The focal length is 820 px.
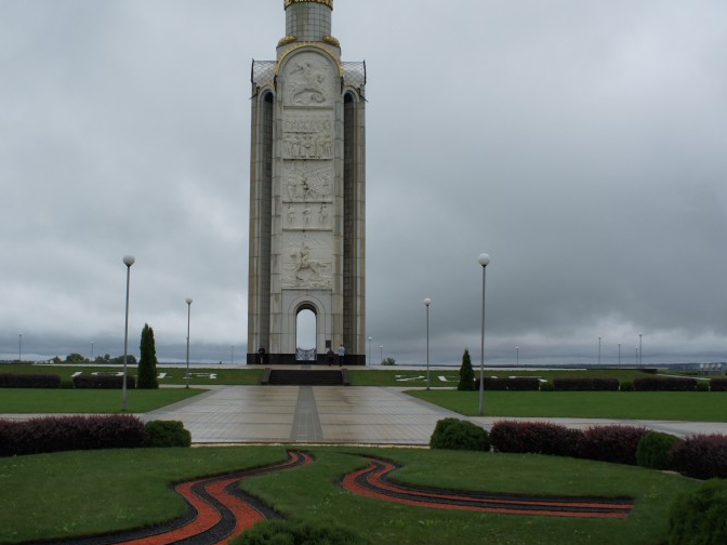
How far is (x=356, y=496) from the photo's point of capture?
12.0 meters

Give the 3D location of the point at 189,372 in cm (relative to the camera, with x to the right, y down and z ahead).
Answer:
(-1140, 655, 5321)

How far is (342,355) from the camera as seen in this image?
61.0m

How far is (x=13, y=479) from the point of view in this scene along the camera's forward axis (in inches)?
511

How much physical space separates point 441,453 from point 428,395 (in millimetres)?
21924

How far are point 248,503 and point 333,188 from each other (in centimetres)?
5288

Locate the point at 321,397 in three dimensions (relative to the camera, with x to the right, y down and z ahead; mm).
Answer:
(-1988, 5836, 38539)

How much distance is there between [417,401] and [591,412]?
330 inches

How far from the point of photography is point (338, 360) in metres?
61.4

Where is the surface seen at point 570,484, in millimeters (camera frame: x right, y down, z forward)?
(3279, 3384, 13508)

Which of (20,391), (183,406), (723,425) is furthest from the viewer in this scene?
(20,391)

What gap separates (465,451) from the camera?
17.8 meters

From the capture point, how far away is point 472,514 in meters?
11.0

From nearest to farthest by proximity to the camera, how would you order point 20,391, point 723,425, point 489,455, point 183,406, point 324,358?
point 489,455
point 723,425
point 183,406
point 20,391
point 324,358

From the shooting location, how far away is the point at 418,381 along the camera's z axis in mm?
52009

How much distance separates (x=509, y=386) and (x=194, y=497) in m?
33.2

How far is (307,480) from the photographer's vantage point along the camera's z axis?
43.9ft

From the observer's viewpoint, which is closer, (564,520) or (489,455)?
(564,520)

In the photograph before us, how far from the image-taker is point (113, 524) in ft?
32.5

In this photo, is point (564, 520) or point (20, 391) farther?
point (20, 391)

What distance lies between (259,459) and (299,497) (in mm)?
4014

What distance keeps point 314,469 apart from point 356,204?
52.3m

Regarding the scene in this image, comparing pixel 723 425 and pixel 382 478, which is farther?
pixel 723 425
